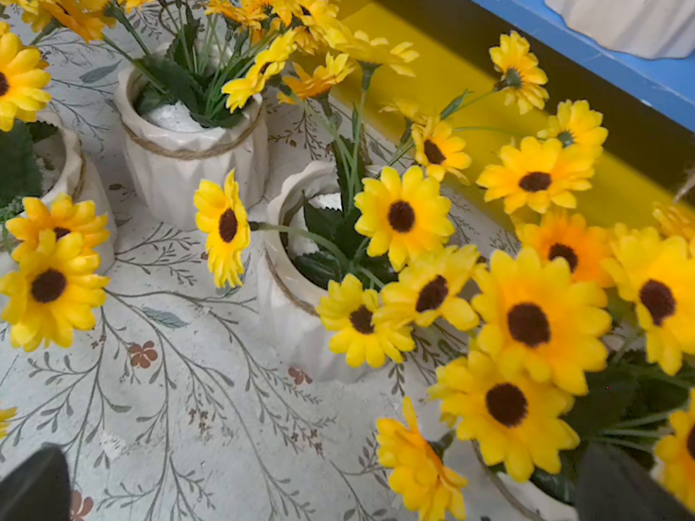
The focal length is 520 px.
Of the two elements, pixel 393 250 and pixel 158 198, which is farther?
pixel 158 198

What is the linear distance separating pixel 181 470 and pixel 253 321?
0.08m

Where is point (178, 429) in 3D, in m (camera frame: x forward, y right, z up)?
(0.283, -0.088, -0.080)

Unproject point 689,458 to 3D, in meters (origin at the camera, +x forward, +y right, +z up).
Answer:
(0.174, 0.106, -0.055)

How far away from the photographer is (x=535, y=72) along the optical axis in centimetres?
24.5

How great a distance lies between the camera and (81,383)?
28.8cm

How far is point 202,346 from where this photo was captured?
0.30 meters

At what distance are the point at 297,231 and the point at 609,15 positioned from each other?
176 mm

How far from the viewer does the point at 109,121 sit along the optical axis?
0.38 metres

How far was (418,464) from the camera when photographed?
0.17 meters

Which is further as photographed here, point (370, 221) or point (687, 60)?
point (687, 60)

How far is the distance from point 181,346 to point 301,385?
2.81 inches

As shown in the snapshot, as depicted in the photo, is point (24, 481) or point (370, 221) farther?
point (370, 221)

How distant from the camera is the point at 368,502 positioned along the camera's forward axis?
279 mm

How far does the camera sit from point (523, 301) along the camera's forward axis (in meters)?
0.15

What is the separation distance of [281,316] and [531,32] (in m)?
0.19

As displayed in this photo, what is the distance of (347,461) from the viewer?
28.6 cm
